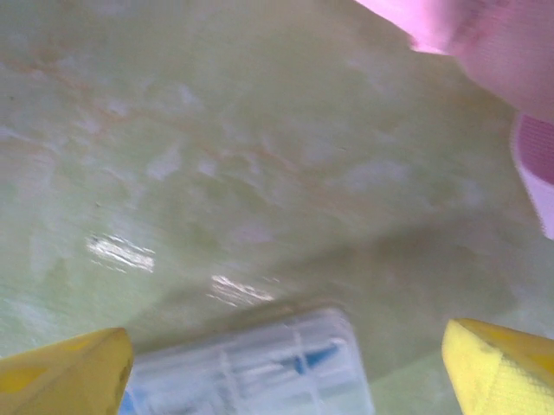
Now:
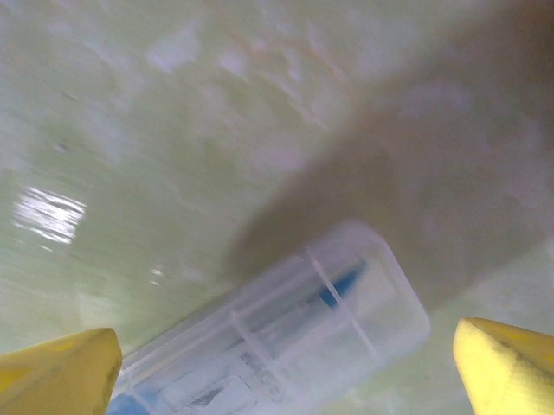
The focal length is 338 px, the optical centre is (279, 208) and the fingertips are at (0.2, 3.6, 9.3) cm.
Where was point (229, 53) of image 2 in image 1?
[204, 161]
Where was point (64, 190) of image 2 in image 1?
[96, 267]
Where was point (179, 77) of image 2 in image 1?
[170, 182]
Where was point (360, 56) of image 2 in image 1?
[304, 149]
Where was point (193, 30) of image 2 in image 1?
[177, 149]
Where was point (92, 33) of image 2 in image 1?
[108, 160]
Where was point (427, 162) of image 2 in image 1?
[376, 225]
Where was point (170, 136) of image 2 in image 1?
[167, 224]
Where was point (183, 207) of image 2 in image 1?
[181, 275]
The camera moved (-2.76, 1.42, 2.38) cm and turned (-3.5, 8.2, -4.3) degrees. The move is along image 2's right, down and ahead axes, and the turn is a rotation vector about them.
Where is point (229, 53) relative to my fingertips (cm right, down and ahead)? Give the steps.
In image 1: (204, 161)
Lens distortion: small
Without the rotation = (204, 161) rotated by (3.5, -8.2, 4.3) degrees = (155, 130)
Disparity in y = 130 - 53 = 77 px
Pixels from centre = 130 - 208 = -78 px
Depth = (focal length × move down - pixels from centre × move ahead) / disparity = (338 × 1.42 - (-78) × 2.38) / 77 = (479.96 - (-185.64)) / 77 = 665.6 / 77 = 8.6 cm
Right of the camera = (x - centre x) × depth / focal length = (229 - 279) × 8.6 / 338 = -1.3 cm
Down from the camera = (y - centre y) × depth / focal length = (53 - 208) × 8.6 / 338 = -3.9 cm
From the fingertips = (right, down, depth) - fingertips = (-1.3, -3.9, 8.6) - (0.2, 3.6, 9.3) = (-1.5, -7.5, -0.7) cm
Between the fingers? no
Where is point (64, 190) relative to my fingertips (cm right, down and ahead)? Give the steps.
In image 1: (96, 267)
Lens distortion: small
Without the rotation = (96, 267) rotated by (3.5, -8.2, 4.3) degrees = (26, 234)
Disparity in y = 234 - 190 = 44 px
Pixels from centre = 234 - 208 = 26 px
Depth = (focal length × move down - pixels from centre × move ahead) / disparity = (338 × 1.42 - 26 × 2.38) / 44 = (479.96 - 61.88) / 44 = 418.08 / 44 = 9.5 cm
Right of the camera = (x - centre x) × depth / focal length = (64 - 279) × 9.5 / 338 = -6.0 cm
Down from the camera = (y - centre y) × depth / focal length = (190 - 208) × 9.5 / 338 = -0.5 cm
From the fingertips = (right, down, depth) - fingertips = (-6.0, -0.5, 9.5) - (0.2, 3.6, 9.3) = (-6.2, -4.1, 0.2) cm
Between the fingers? no
